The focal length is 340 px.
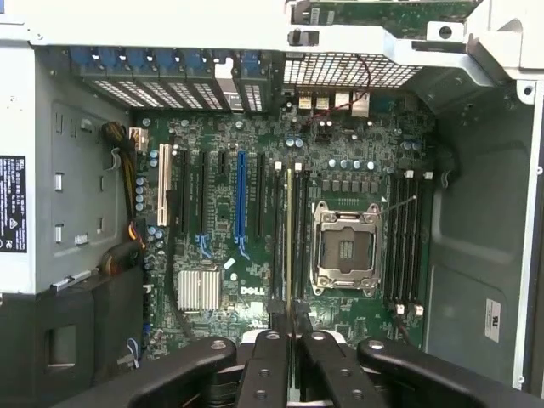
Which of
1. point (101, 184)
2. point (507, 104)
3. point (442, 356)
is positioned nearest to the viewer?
point (507, 104)

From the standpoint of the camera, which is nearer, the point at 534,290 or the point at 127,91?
the point at 534,290

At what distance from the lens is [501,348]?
250 millimetres

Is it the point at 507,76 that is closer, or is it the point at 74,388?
the point at 507,76

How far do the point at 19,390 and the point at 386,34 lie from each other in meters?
0.336

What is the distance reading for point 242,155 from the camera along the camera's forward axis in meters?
0.356

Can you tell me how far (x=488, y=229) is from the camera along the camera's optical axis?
274 mm

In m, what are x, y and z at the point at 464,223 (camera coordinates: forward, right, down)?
(0.309, 0.180, 0.014)

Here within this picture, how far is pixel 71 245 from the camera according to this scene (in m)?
0.264

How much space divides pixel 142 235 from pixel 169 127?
0.119 meters

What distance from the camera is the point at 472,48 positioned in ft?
0.719

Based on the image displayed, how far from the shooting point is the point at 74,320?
0.242 meters

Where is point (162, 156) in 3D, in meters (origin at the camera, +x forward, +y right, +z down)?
(0.349, -0.113, -0.054)

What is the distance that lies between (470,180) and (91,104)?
341 millimetres

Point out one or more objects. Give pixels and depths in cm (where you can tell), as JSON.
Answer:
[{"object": "ram", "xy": [289, 239]}, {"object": "empty processor socket", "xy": [344, 250], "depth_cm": 36.4}, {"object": "motherboard", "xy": [222, 170], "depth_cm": 35.7}]

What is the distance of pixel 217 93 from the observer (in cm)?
29.4

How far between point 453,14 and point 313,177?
0.646 feet

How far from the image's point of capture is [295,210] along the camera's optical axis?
0.363 meters
